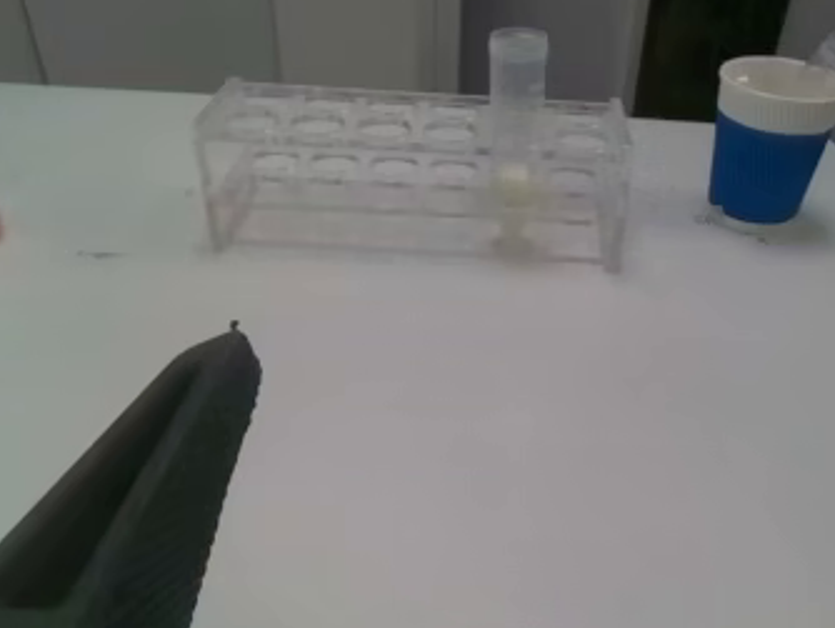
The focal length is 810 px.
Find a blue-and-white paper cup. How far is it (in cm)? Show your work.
Location: (781, 96)
Endpoints: (771, 223), (788, 59)
Apparent size = sqrt((788 - 771)^2 + (223 - 59)^2) = 165 px
True size ≈ 10.1 cm
Depth = focal length * true size / apparent size = 810 * 10.1 / 165 = 49.6 cm
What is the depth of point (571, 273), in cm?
46.9
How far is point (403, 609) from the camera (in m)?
0.294
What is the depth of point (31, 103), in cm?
62.7
